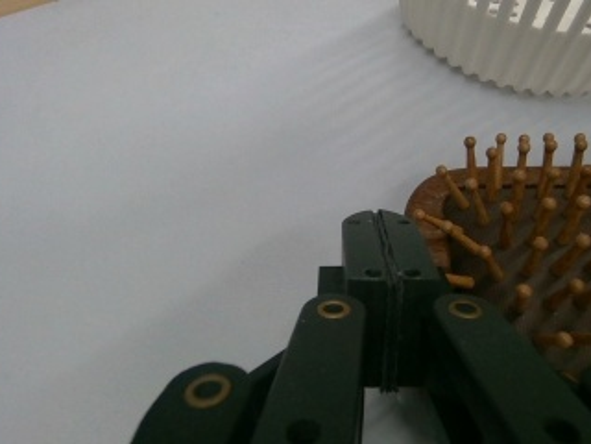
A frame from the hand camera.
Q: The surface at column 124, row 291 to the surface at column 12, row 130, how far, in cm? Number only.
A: 9.5
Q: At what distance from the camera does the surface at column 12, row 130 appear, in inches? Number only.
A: 6.9
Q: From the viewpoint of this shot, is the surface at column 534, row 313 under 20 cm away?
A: yes
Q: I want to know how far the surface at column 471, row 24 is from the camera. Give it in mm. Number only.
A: 139
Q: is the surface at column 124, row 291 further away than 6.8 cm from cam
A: yes
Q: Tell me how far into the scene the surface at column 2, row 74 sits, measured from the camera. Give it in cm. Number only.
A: 19.4
